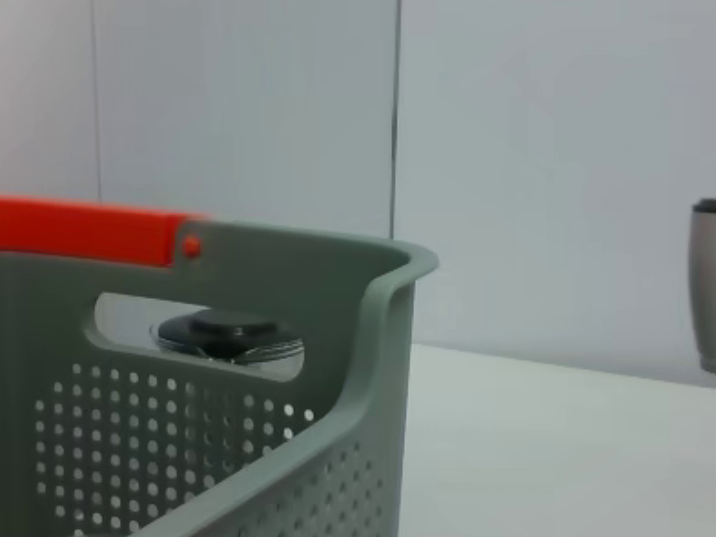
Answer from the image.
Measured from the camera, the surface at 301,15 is 91.5 cm away.
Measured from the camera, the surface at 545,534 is 60.4 cm away.
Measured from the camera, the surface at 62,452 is 50.4 cm away.
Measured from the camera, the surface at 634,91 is 86.5 cm away.
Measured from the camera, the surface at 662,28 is 85.0 cm away.
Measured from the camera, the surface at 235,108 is 95.3 cm away.
